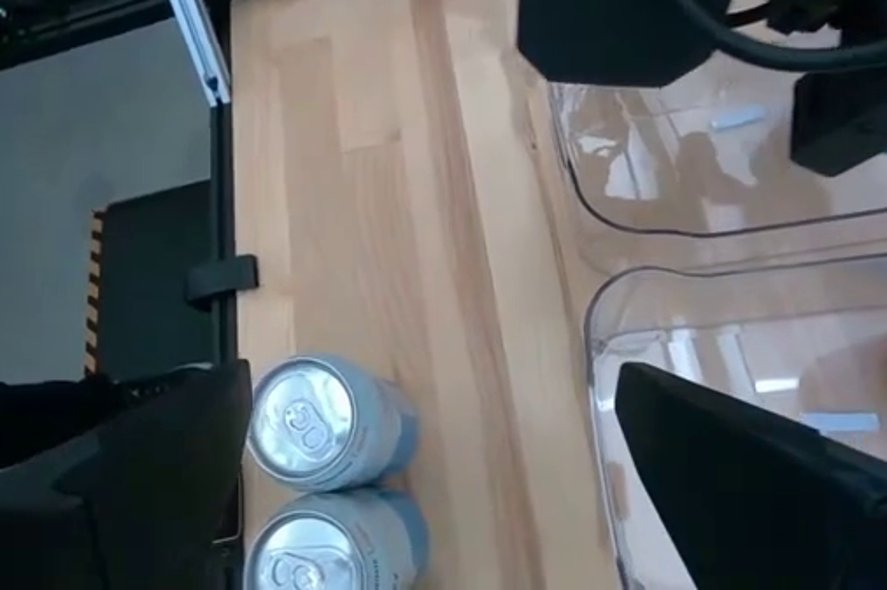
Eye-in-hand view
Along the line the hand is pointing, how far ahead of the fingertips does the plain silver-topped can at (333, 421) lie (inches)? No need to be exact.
5in from the fingertips.
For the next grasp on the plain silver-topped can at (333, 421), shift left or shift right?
Left, I think.
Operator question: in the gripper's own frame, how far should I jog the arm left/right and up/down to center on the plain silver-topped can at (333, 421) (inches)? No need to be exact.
Move 1in left and 4in down.
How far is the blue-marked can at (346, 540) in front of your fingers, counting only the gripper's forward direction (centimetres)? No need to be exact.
Around 9cm forward.
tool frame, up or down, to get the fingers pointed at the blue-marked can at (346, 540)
Move down.
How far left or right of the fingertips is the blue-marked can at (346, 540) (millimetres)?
Something like 26mm left.
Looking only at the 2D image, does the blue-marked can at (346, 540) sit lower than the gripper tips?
Yes.
